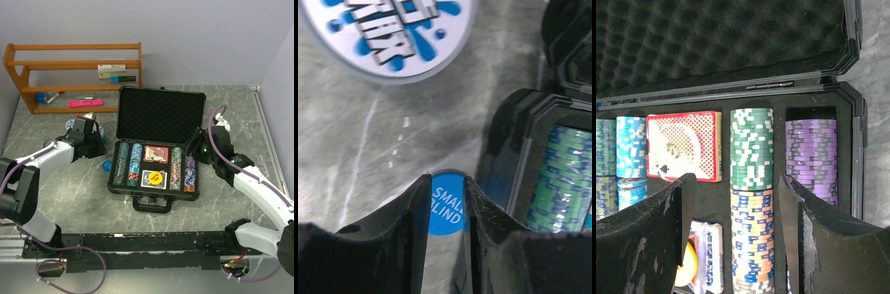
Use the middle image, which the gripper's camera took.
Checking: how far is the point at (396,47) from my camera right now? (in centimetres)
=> Maybe 9.6cm.
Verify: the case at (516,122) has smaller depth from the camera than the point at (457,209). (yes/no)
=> Yes
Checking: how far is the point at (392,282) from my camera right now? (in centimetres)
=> Its depth is about 6.5cm.
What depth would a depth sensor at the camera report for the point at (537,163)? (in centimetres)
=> Looks like 15.4cm.
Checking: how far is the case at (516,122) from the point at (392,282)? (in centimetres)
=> They're about 11.6cm apart.
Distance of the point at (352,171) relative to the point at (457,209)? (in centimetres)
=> 8.1cm or so.
